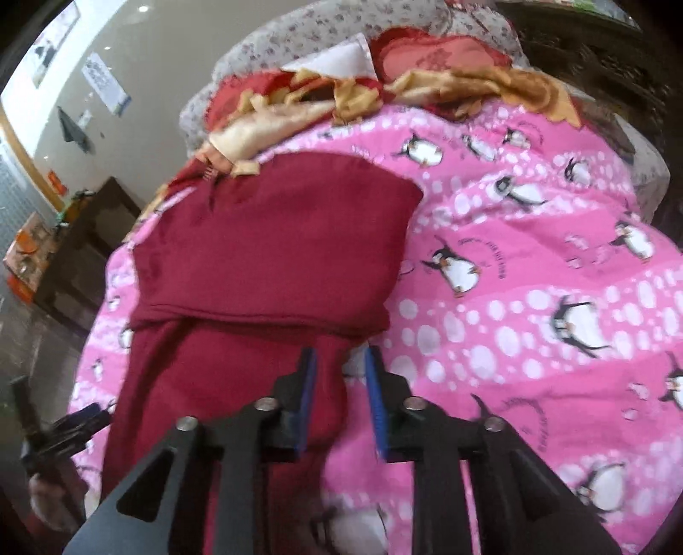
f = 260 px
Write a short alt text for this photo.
Black gripper jaws in front of a dark red cloth item on a pink penguin-print bed sheet.
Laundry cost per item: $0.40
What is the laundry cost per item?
The laundry cost is $0.40 per item.
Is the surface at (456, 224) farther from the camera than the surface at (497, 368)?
yes
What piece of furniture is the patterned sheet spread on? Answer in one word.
Bed
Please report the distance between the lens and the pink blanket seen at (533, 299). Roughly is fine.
approximately 15 centimetres
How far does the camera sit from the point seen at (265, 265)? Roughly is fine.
approximately 21 centimetres
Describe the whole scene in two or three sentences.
A dark red piece of clothing or fabric lies on a bed covered with a bright pink sheet printed with penguins and white dots. Reddish pillows and a rumpled gold and red cloth are at the far end, with papers on the wall behind. The black jaws of a gripper reach in from the bottom of the view.
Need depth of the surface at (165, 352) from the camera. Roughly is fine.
approximately 24 centimetres
